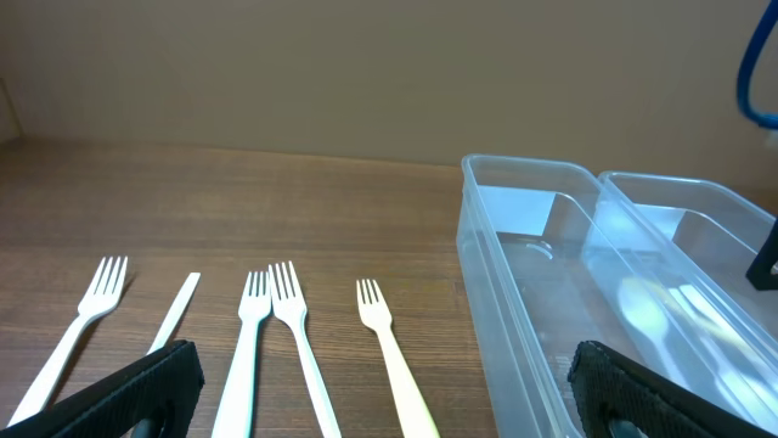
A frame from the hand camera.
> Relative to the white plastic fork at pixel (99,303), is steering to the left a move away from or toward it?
toward
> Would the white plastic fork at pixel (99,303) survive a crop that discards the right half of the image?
yes
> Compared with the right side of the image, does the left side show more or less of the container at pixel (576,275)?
less
